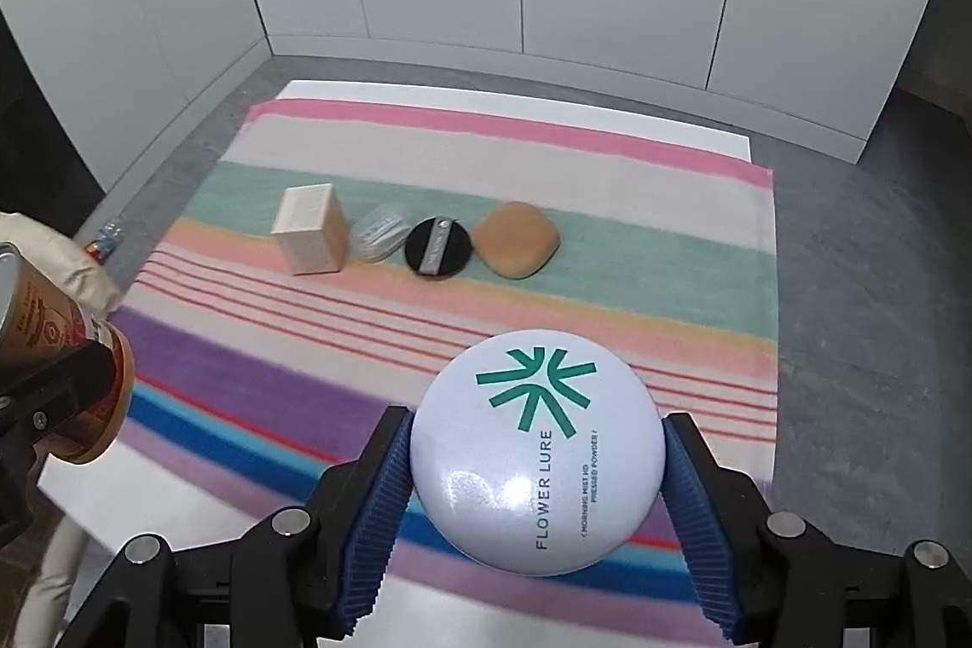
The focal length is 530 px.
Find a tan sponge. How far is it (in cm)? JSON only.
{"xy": [517, 239], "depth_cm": 40.2}
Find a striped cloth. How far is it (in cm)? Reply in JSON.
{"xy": [266, 373], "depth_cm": 35.3}
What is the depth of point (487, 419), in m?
0.110
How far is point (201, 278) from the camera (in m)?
0.402
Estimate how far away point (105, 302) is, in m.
0.377
